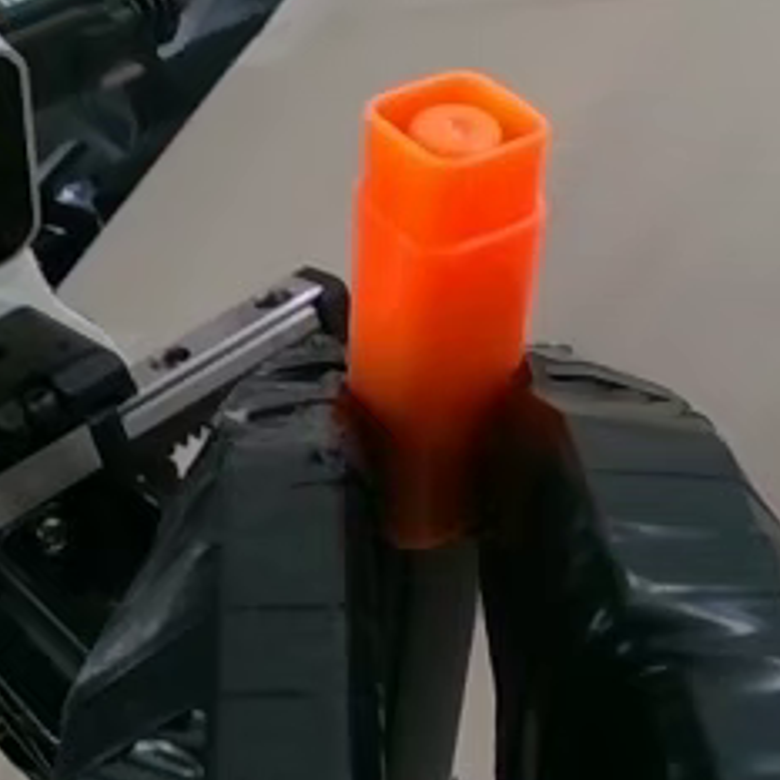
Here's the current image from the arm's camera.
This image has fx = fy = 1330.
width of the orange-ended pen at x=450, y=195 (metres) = 0.011
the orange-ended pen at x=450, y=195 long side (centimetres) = 3.2
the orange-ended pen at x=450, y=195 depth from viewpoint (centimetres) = 8.0
